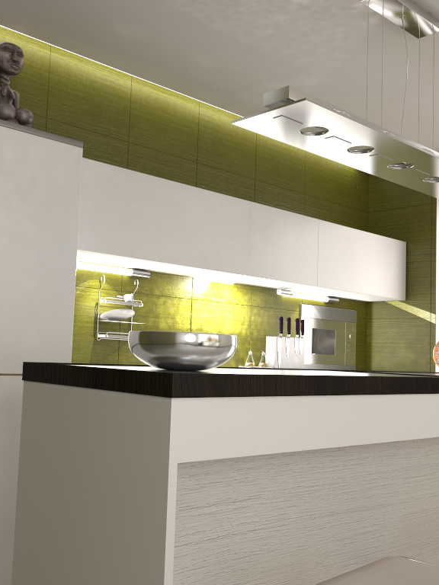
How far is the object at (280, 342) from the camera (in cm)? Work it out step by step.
Edge pixels: (279, 318), (280, 367)
Physical span ≈ 31.4 cm
Apparent span = √((280 − 279)² + (367 − 318)²) = 49 px
Focal length ≈ 680 px
Depth = focal length × physical span ÷ apparent span = 680 × 31.4 ÷ 49 = 435.8 cm
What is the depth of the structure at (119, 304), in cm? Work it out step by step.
Edge pixels: (104, 275), (104, 339)
Physical span ≈ 34.4 cm
Apparent span = 339 − 275 = 64 px
Depth = focal length × physical span ÷ apparent span = 680 × 34.4 ÷ 64 = 365.5 cm
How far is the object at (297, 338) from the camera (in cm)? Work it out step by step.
Edge pixels: (298, 318), (296, 354)
Physical span ≈ 23.7 cm
Apparent span = √((298 − 296)² + (354 − 318)²) = 36 px
Depth = focal length × physical span ÷ apparent span = 680 × 23.7 ÷ 36 = 447.7 cm
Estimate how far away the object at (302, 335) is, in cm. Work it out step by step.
Edge pixels: (302, 319), (302, 353)
Physical span ≈ 22.3 cm
Apparent span = 353 − 319 = 34 px
Depth = focal length × physical span ÷ apparent span = 680 × 22.3 ÷ 34 = 446.0 cm
